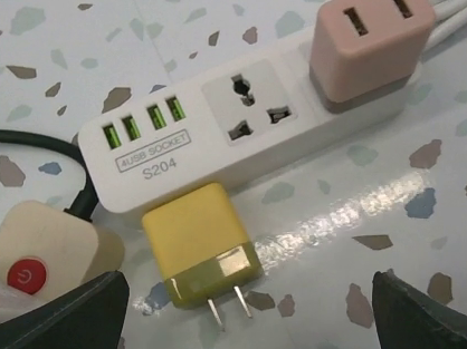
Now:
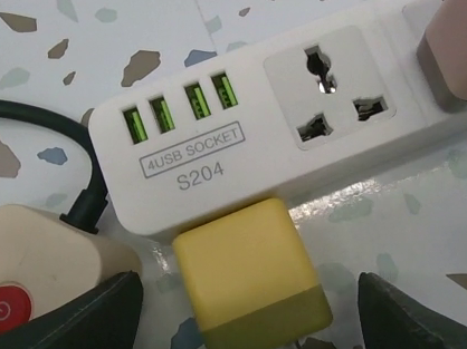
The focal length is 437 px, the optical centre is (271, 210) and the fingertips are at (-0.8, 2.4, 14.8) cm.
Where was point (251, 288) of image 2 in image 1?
[199, 246]
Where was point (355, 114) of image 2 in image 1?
[269, 119]
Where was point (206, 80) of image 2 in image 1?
[162, 103]
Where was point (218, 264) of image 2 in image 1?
[174, 230]
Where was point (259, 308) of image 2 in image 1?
[204, 260]
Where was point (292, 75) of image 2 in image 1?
[223, 95]
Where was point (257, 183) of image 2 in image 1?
[200, 171]
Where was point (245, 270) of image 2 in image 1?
[194, 233]
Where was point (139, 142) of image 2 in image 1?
[114, 148]
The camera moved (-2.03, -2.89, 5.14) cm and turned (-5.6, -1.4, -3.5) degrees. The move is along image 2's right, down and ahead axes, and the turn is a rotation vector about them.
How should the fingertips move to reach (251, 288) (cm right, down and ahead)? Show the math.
Match in image 1: (199, 246)
Lens distortion: small
Corrected for the turn = (199, 246) rotated by (5.6, 1.4, 3.5) degrees = (209, 199)
Disparity in y = 199 - 288 = -89 px
Pixels from centre = 199 - 210 = -11 px
Depth = (focal length * move down - pixels from centre * move ahead) / disparity = (437 * (-2.89) - (-11) * 5.14) / (-89) = (-1262.93 - (-56.54)) / (-89) = -1206.39 / (-89) = 13.6 cm
Right of the camera = (x - centre x) * depth / focal length = (251 - 271) * 13.6 / 437 = -0.6 cm
Down from the camera = (y - centre y) * depth / focal length = (288 - 210) * 13.6 / 437 = 2.4 cm
Offset = (right, down, depth) - fingertips = (-0.6, 2.4, 13.6) - (-0.8, 2.4, 14.8) = (0.2, 0.0, -1.2) cm
Would the fingertips close on that exact spot? maybe
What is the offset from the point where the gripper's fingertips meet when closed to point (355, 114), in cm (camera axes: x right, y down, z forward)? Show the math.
Match in image 1: (269, 119)
Lens distortion: small
Corrected for the turn = (269, 119) rotated by (5.6, 1.4, 3.5) degrees = (287, 74)
Disparity in x = 287 - 355 = -68 px
Pixels from centre = 287 - 271 = 16 px
Depth = (focal length * move right - pixels from centre * move ahead) / disparity = (437 * (-2.03) - 16 * 5.14) / (-68) = (-887.11 - 82.24) / (-68) = -969.35 / (-68) = 14.3 cm
Right of the camera = (x - centre x) * depth / focal length = (355 - 271) * 14.3 / 437 = 2.7 cm
Down from the camera = (y - centre y) * depth / focal length = (114 - 210) * 14.3 / 437 = -3.1 cm
Offset = (right, down, depth) - fingertips = (2.7, -3.1, 14.3) - (-0.8, 2.4, 14.8) = (3.5, -5.5, -0.5) cm
Would the fingertips close on that exact spot? no
